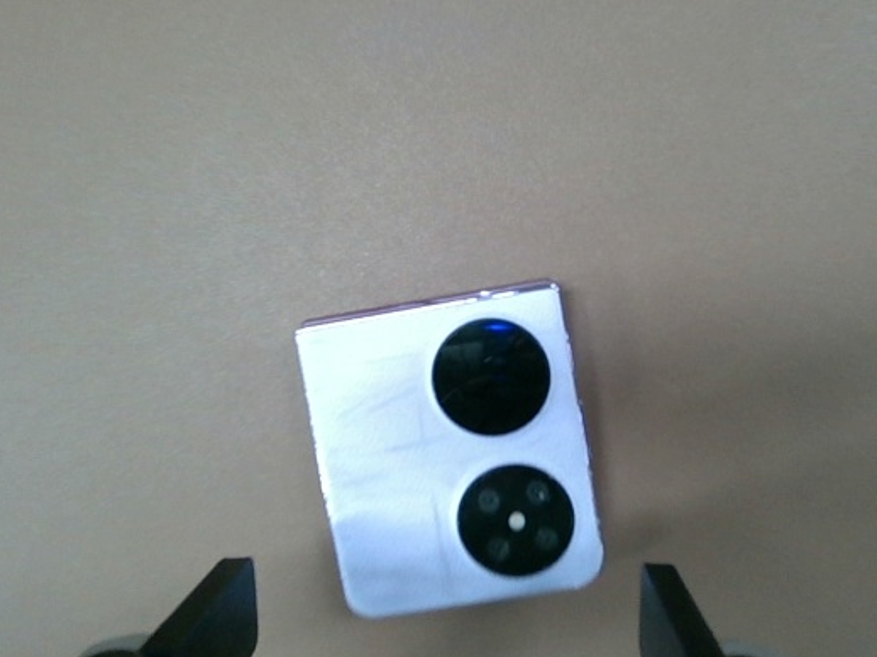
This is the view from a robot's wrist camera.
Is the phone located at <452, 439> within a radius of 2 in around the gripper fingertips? yep
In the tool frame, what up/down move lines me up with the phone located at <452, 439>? up: 1.2 in
